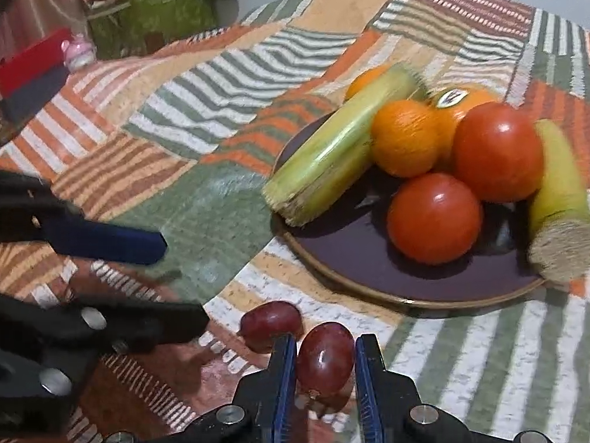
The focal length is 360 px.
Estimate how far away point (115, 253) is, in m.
0.139
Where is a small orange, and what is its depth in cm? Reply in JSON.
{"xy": [405, 136], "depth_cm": 15.4}
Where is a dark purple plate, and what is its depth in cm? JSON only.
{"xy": [343, 244], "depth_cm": 19.0}
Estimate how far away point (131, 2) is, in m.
0.979
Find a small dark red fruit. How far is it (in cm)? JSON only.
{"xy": [327, 350], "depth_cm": 11.7}
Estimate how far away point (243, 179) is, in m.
0.231
